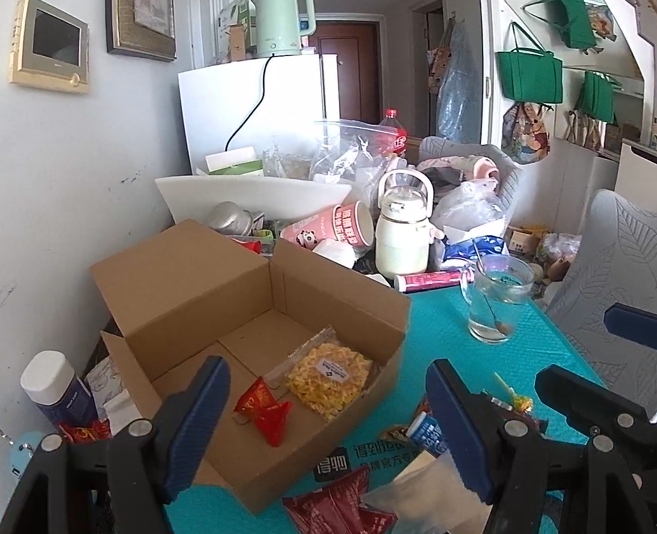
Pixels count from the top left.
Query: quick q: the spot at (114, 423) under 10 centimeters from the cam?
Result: No
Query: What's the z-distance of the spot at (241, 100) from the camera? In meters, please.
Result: 0.909 meters
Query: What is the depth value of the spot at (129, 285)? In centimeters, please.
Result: 41.9 centimeters
